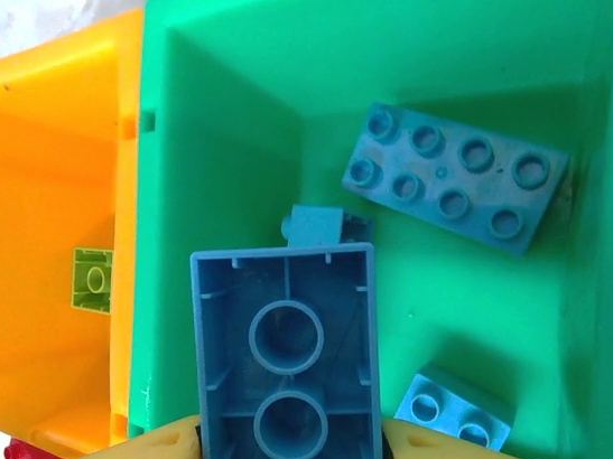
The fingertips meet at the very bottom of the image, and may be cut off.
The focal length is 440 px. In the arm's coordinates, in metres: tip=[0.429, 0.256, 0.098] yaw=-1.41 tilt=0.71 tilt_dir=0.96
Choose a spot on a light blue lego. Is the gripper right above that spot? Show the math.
Light blue lego: pixel (289, 369)
Where the gripper would land: (297, 439)
Offset right in the image ≈ 0.008 m
Offset up in the image ≈ 0.018 m
Image right, in the arm's axes = (cos(yaw), sin(yaw)) = (cos(-1.41), sin(-1.41)) = (0.160, -0.987)
Image up, in the arm's axes = (-sin(yaw), cos(yaw)) = (0.987, 0.160)
Move = offset right × image right + offset up × image up = 0.008 × (0.160, -0.987) + 0.018 × (0.987, 0.160) = (0.019, -0.005) m
New position = tip + move = (0.429, 0.256) + (0.019, -0.005) = (0.448, 0.251) m
Distance to move = √(0.019² + (-0.005)²) = 0.01965 m
Lined up (within 0.02 m)? 0.01965 < 0.02, so yes
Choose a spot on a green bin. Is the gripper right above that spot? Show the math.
Green bin: pixel (228, 123)
Where the gripper would land: (297, 439)
Offset right in the image ≈ -0.040 m
Offset up in the image ≈ 0.084 m
Image right, in the arm's axes = (cos(yaw), sin(yaw)) = (cos(-1.41), sin(-1.41)) = (0.160, -0.987)
Image up, in the arm's axes = (-sin(yaw), cos(yaw)) = (0.987, 0.160)
Move = offset right × image right + offset up × image up = -0.040 × (0.160, -0.987) + 0.084 × (0.987, 0.160) = (0.077, 0.053) m
New position = tip + move = (0.429, 0.256) + (0.077, 0.053) = (0.506, 0.309) m
Distance to move = √(0.077² + 0.053²) = 0.093 m
Lined up (within 0.02 m)? 0.093 ≥ 0.02, so no
